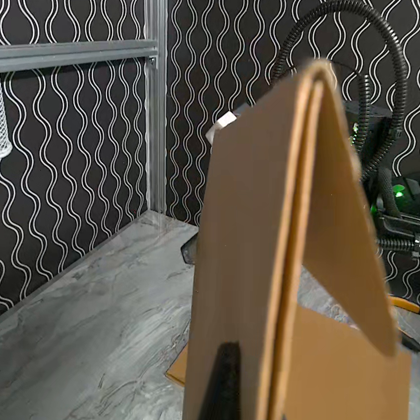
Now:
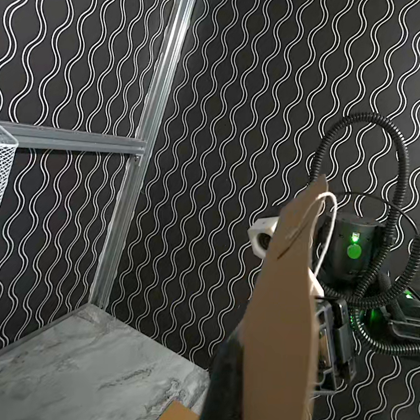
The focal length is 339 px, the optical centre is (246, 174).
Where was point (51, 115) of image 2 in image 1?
[44, 30]
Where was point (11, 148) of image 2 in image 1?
out of view
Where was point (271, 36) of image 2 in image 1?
out of view
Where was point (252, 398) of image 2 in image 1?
on the gripper
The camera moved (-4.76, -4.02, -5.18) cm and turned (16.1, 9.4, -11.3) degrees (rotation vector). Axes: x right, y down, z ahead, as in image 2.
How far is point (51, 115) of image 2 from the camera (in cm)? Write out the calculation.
Match in image 1: (44, 30)
Lens distortion: small, but non-square pixels can throw off triangulation
Estimated depth ≈ 61.7 cm
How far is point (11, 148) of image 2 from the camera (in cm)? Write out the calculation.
Match in image 1: out of view, so can't triangulate
Estimated depth ≈ 40.5 cm
